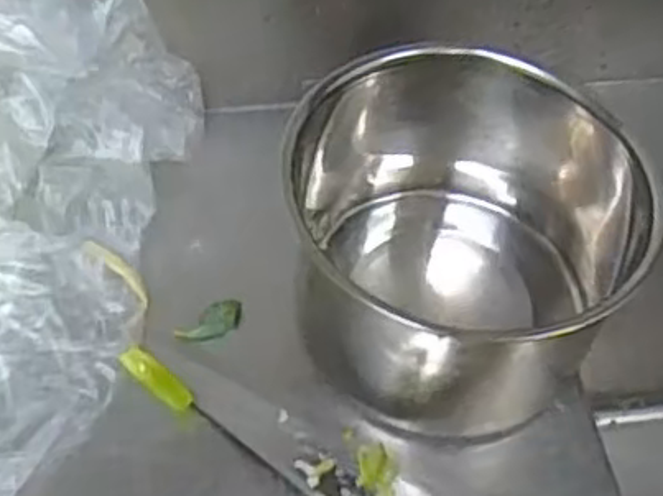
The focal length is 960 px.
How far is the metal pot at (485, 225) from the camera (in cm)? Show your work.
Edges: (470, 46), (470, 439)
True size ≈ 19.6 cm
Size in the image = 439 − 46 = 393 px
Distance = focal length × true size ÷ size in the image = 960 × 19.6 ÷ 393 = 47.9 cm
